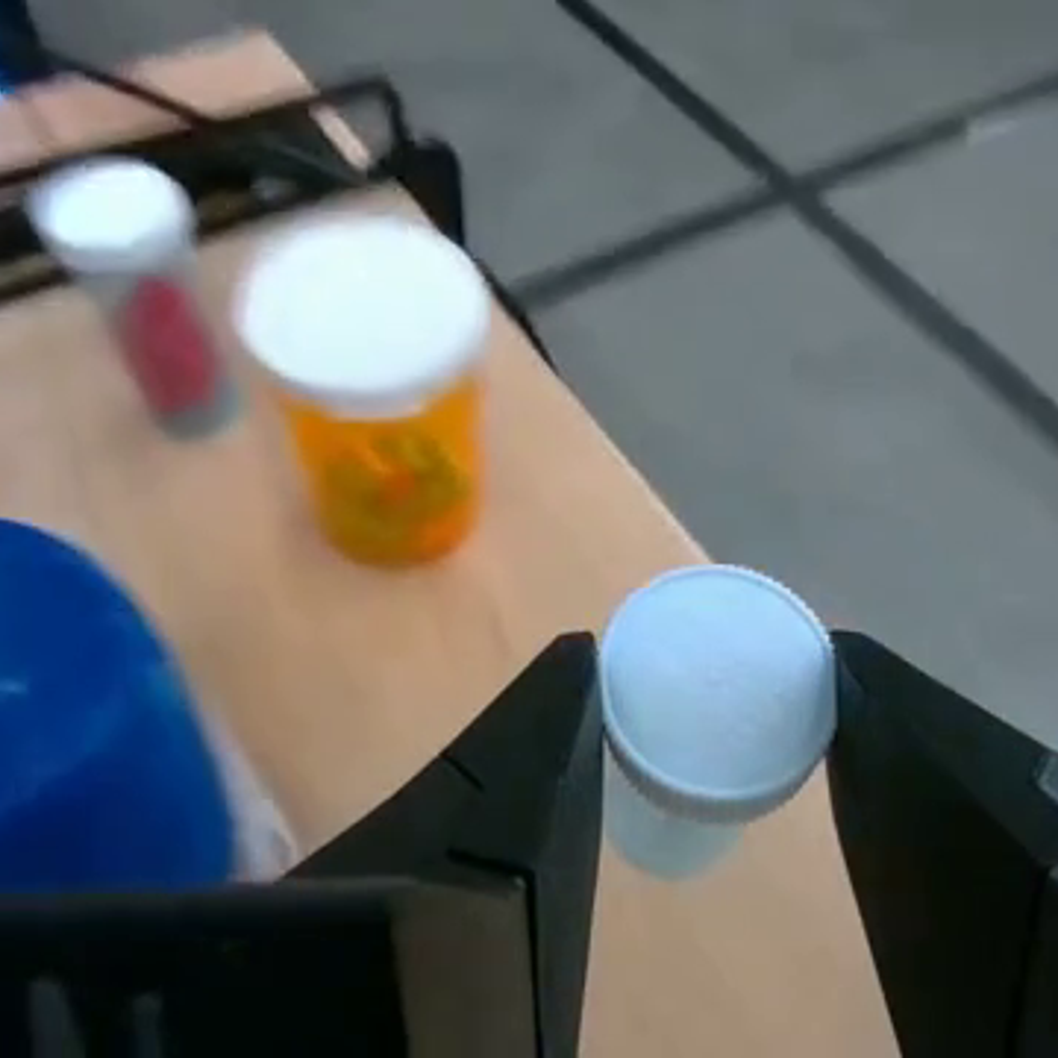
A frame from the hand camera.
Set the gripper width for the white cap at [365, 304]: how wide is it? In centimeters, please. 4.7
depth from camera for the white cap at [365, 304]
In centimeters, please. 17.8
